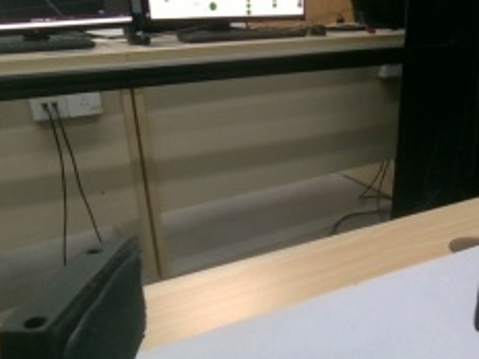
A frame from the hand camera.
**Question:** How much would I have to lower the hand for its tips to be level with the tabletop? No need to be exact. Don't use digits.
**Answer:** thirteen centimetres

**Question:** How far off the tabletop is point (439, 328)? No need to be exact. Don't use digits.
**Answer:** zero centimetres

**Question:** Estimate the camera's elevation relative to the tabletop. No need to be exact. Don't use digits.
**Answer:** nineteen centimetres

